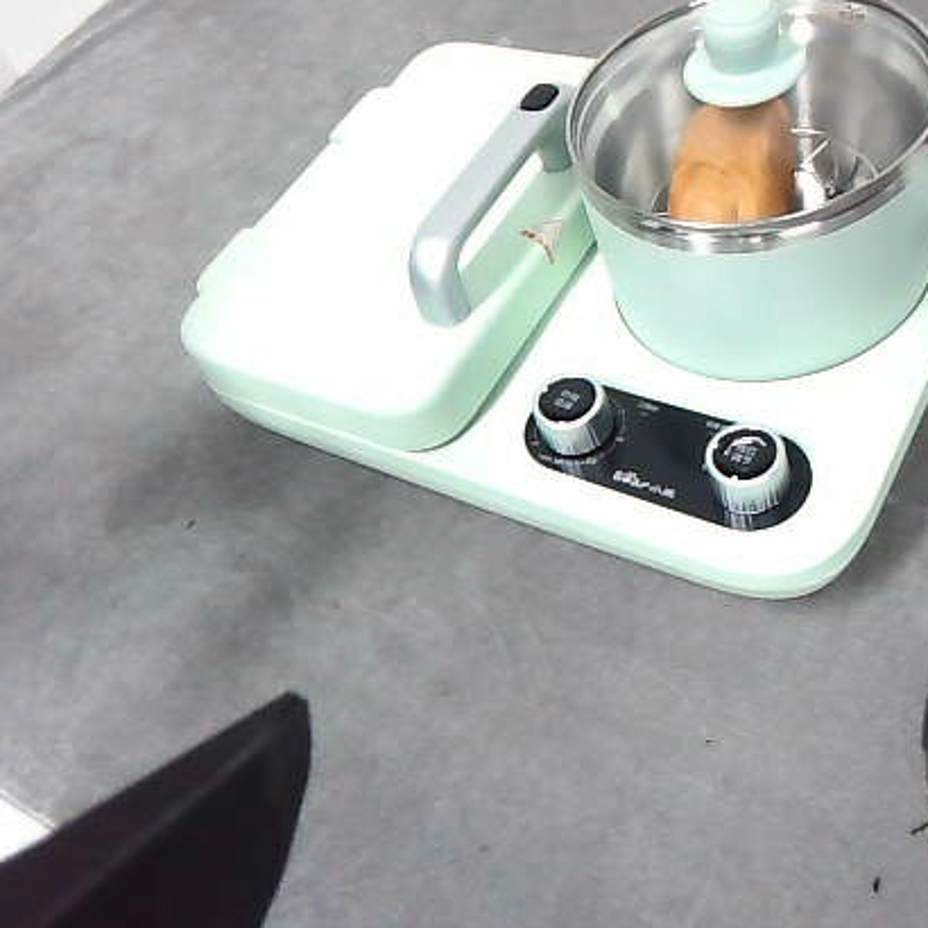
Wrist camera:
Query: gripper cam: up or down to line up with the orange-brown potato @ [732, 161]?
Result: Up
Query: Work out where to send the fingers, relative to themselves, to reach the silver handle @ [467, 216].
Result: Left: 2.6 inches, up: 0.6 inches, forward: 14.4 inches
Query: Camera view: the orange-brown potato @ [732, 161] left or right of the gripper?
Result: Right
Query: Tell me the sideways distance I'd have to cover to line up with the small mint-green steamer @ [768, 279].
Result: Right: 2.4 inches
